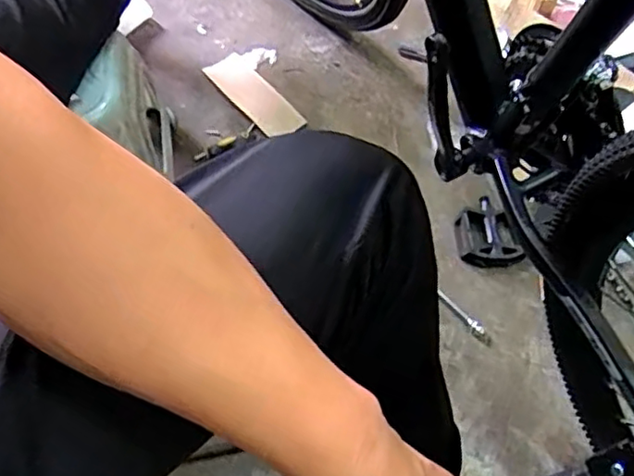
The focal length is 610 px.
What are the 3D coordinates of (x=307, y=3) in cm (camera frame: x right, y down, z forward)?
(-1.7, -43.7, 114.6)

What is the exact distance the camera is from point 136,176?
0.27 m

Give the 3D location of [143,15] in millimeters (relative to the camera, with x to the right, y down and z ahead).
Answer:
(-306, -394, 1098)

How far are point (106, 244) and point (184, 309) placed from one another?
0.04 metres

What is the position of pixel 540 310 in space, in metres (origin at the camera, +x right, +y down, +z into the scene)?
(0.309, 0.100, 0.839)

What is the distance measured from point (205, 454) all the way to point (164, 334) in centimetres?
51.0

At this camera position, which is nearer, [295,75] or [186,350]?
[186,350]

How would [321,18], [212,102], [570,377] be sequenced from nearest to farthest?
[570,377] < [212,102] < [321,18]

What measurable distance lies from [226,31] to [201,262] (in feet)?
3.08

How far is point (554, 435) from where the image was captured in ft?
2.46

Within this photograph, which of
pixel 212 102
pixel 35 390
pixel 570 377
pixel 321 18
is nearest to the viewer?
pixel 35 390

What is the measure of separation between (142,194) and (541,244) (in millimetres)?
375

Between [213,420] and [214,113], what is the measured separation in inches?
31.82

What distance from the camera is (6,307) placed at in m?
0.25

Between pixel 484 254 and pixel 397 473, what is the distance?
620 millimetres

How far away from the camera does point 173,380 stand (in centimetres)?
25.8

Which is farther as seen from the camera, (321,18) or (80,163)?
(321,18)

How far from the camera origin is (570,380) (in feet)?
2.15

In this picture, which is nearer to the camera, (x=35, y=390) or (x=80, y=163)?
(x=80, y=163)

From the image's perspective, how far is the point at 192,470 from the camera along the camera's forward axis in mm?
723

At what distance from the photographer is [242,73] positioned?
3.444 ft

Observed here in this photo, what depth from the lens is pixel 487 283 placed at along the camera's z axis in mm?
861

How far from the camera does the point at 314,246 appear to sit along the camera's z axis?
330 millimetres
